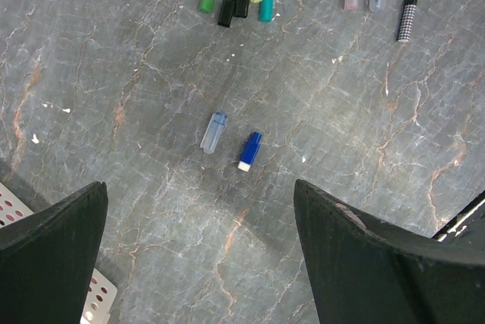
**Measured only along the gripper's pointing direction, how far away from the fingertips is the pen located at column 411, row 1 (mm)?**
232 mm from the fingertips.

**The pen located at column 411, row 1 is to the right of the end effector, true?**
Yep

